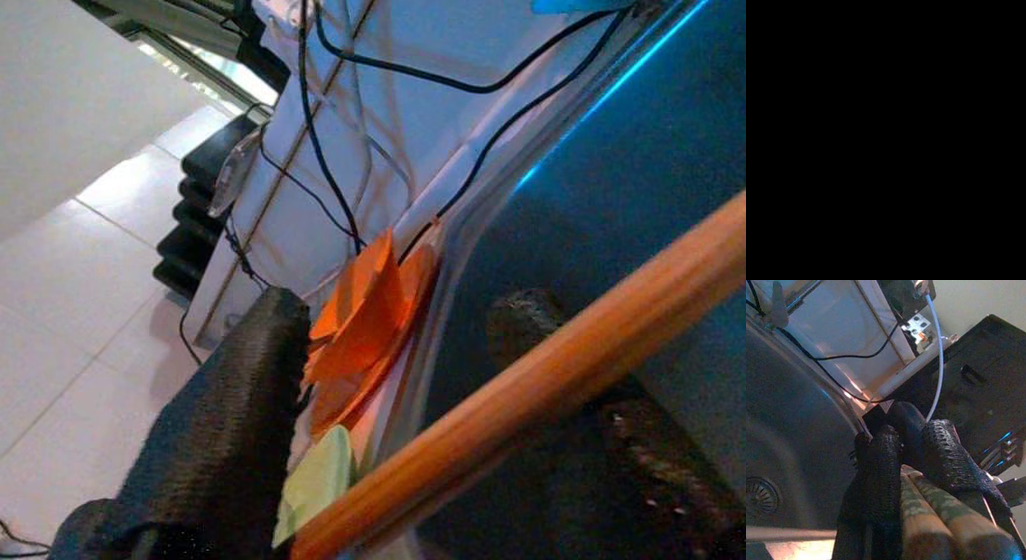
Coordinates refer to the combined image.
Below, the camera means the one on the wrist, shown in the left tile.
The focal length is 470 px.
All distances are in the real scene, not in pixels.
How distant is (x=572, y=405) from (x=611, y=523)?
0.02 meters

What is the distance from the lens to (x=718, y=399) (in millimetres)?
321

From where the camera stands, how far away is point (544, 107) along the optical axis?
1.452 feet

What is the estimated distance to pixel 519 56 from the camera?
17.20 inches

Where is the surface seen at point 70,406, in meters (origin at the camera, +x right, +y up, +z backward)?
(-0.530, -0.231, -0.803)

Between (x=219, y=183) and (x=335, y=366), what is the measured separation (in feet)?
0.99

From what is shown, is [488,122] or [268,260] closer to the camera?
[488,122]

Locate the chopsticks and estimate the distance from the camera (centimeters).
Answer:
(548, 398), 6.3 centimeters

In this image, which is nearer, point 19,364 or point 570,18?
point 570,18

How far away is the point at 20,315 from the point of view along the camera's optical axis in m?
0.84

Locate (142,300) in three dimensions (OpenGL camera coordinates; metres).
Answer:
(-0.482, -0.055, -0.958)

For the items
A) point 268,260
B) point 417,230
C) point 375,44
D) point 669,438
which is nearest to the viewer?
point 669,438

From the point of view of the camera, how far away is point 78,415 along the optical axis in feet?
2.63

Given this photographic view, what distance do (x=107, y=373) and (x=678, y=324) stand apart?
0.98 meters

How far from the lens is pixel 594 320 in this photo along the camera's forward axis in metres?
0.07

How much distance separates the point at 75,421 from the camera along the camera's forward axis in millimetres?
796

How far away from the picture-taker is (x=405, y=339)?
16.35 inches

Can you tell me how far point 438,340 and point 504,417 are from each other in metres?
0.31
